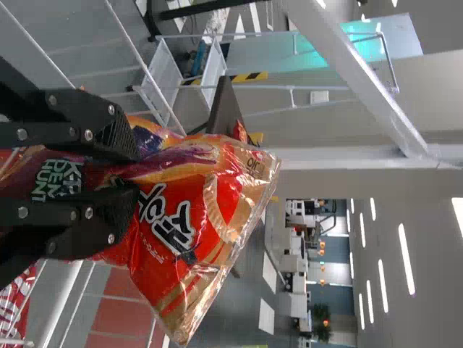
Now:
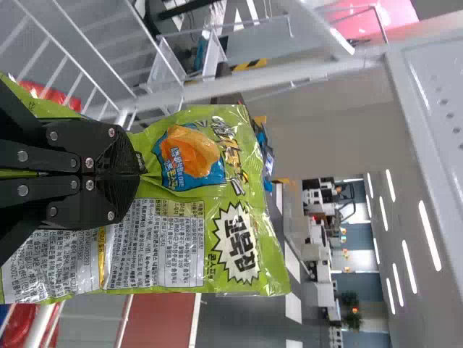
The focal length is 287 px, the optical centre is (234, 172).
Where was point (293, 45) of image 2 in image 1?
[295, 62]
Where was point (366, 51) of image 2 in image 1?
[441, 151]
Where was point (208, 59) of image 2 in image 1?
[208, 69]
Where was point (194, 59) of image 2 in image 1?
[192, 63]
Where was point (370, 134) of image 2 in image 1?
hidden
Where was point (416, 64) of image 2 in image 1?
out of view
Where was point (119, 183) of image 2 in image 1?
moved
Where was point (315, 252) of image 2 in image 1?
[293, 264]
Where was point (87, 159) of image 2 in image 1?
moved
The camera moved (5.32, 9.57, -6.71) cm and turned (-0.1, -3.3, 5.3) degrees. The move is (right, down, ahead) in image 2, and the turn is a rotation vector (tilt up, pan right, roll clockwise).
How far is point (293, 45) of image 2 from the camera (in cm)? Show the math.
In image 1: (295, 62)
Lens distortion: small
Corrected for the turn = (295, 62) rotated by (0.1, 3.3, -5.3) degrees = (302, 54)
Parallax in x = 302 − 293 = 9 px, too small to triangulate
Depth ≈ 214.9 cm
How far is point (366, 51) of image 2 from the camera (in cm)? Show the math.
In image 1: (441, 151)
Lens distortion: small
Corrected for the turn = (441, 151) rotated by (0.1, 3.3, -5.3) degrees = (464, 129)
Parallax in x = 464 − 366 = 98 px
Pixels from centre = 464 − 234 = 230 px
Depth = (focal length × move right − pixels from centre × move ahead) ÷ parallax = (287 × 5.32 − 230 × (-6.71)) ÷ 98 = (1526.84 − (-1543.3)) ÷ 98 = 3070.14 ÷ 98 = 31.3 cm
